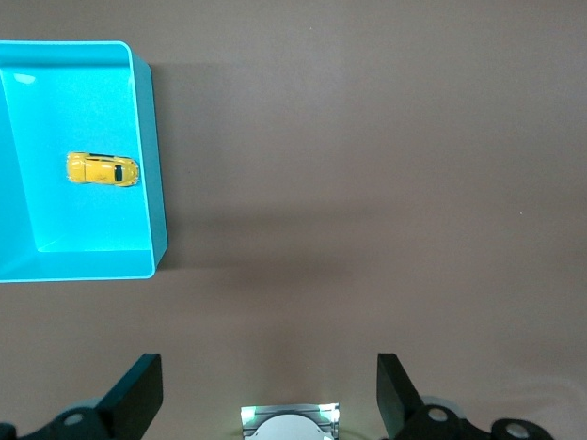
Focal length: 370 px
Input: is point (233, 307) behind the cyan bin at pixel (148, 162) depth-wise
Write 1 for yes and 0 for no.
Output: 1
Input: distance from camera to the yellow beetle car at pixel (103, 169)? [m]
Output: 0.556 m.
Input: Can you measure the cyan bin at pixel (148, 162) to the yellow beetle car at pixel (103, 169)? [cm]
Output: 9.4 cm.
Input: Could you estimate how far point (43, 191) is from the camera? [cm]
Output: 59.4 cm.
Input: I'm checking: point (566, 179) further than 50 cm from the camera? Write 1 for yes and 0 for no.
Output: 1
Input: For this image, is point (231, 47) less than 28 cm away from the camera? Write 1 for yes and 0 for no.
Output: 0
